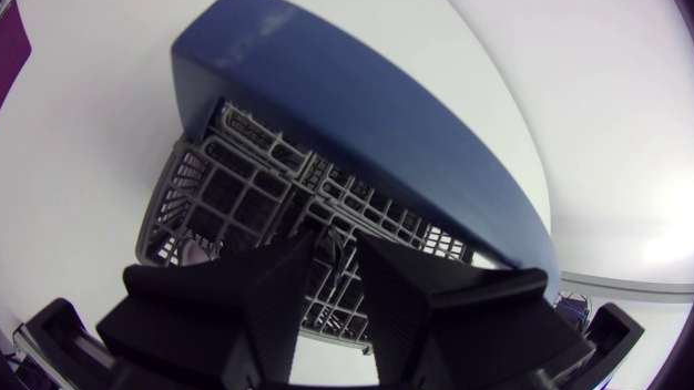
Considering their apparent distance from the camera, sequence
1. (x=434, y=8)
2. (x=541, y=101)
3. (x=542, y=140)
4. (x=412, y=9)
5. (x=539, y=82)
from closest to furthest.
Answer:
(x=412, y=9), (x=434, y=8), (x=539, y=82), (x=541, y=101), (x=542, y=140)

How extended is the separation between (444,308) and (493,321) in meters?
0.01

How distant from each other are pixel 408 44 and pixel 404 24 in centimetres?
3.6

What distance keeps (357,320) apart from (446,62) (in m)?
0.39

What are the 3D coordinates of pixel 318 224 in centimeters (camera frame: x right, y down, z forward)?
(-1.4, 1.5, 12.7)

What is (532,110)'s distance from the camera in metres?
0.48

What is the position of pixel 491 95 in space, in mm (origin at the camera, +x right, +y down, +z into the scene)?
(297, -194, 421)

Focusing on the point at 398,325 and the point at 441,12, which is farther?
the point at 441,12

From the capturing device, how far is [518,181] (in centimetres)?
48.2

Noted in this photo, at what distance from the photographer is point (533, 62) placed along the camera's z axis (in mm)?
376

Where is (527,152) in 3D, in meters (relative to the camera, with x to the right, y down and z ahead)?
(0.460, -0.097, 0.514)

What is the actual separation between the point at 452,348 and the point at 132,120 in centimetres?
26.4

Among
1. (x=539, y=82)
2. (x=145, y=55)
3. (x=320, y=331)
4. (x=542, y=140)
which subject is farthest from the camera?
(x=542, y=140)

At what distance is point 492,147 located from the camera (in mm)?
418

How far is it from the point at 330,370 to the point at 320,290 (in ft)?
0.74

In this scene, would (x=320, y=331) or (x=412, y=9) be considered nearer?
(x=320, y=331)

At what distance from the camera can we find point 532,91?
0.44 metres

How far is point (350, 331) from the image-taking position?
145 millimetres

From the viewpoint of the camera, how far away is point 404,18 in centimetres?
30.5

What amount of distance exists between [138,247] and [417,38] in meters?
0.41

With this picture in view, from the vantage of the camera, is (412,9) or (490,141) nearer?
(412,9)

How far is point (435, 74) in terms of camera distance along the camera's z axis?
0.33m

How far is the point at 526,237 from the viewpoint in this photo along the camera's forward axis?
0.156ft
